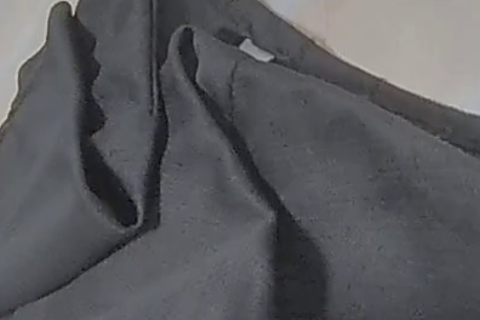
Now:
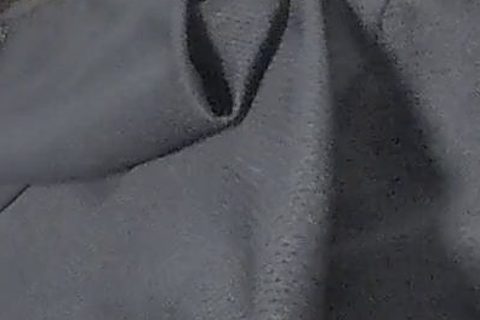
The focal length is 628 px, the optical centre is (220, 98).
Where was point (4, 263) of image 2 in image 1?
out of view
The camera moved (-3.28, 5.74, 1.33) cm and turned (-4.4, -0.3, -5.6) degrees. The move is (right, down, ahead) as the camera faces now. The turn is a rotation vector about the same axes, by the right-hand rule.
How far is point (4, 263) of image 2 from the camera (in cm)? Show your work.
Same point in image 1: out of view, so can't triangulate
Depth ≈ 22.4 cm
